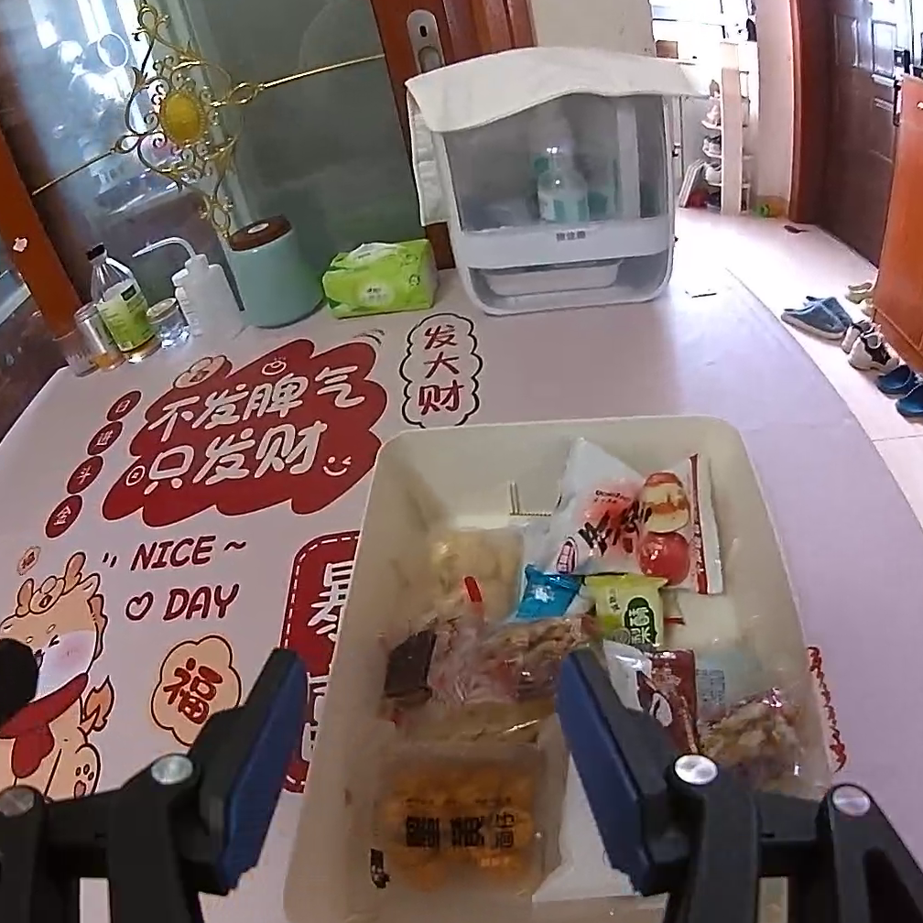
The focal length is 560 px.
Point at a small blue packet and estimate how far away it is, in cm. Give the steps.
Position in the image: (545, 593)
Endpoints: (519, 591), (574, 604)
Span in the image = sqrt((574 - 519)^2 + (604 - 591)^2) = 57 px
Actual span: about 3.3 cm
Distance from the camera = focal length * actual span / span in the image = 560 * 3.3 / 57 = 32.4 cm
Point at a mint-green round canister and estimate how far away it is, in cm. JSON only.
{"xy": [274, 272], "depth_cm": 64.9}
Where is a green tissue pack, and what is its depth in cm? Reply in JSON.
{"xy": [381, 279], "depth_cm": 63.0}
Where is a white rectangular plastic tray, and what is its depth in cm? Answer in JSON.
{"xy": [765, 523], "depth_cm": 27.4}
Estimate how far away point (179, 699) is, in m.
0.363
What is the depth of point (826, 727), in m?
0.186
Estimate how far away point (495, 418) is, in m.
0.496
